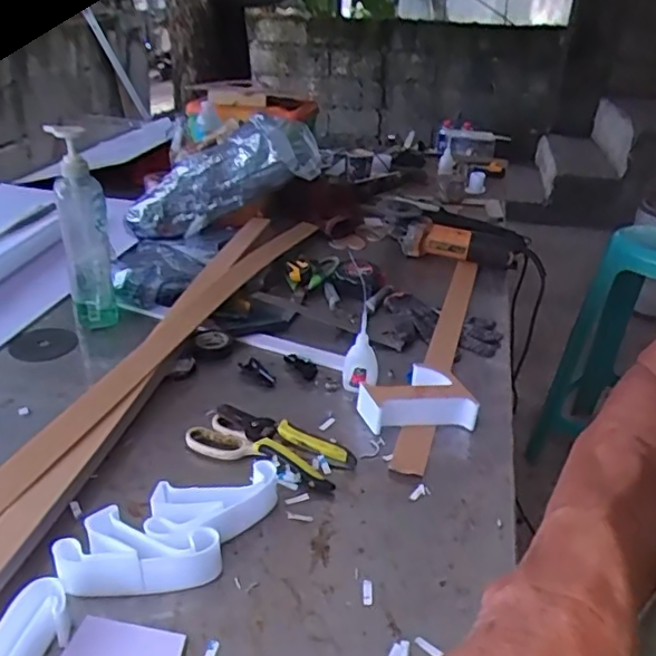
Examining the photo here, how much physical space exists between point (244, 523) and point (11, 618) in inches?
8.16

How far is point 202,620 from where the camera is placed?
1.746 feet

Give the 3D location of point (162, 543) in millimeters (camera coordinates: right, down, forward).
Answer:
(-144, 187, 554)

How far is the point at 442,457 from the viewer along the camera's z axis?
0.737 m

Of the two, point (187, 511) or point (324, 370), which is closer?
point (187, 511)

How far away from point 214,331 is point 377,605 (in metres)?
0.484

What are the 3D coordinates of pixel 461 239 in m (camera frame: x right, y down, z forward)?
(0.261, -0.174, 1.249)

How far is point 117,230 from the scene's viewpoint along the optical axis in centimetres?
122.9

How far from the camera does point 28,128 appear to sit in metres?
2.299

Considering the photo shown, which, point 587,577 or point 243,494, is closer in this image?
point 587,577

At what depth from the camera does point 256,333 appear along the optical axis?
3.115ft

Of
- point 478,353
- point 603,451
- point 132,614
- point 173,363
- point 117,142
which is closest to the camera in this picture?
point 603,451

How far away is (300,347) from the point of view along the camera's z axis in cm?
92.2

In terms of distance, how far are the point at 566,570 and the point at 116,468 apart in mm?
559

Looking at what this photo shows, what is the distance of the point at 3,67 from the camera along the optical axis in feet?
7.412

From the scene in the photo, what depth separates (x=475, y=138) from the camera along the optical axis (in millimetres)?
2287

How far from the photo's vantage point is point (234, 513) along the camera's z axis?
0.596m

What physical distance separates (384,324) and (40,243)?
1.903ft

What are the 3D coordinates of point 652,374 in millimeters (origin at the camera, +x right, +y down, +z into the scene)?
(185, 26, 365)

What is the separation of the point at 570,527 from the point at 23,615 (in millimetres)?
421

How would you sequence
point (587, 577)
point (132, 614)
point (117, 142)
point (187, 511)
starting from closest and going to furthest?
point (587, 577) → point (132, 614) → point (187, 511) → point (117, 142)

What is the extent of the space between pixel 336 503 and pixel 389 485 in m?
0.067

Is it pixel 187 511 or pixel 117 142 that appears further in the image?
pixel 117 142
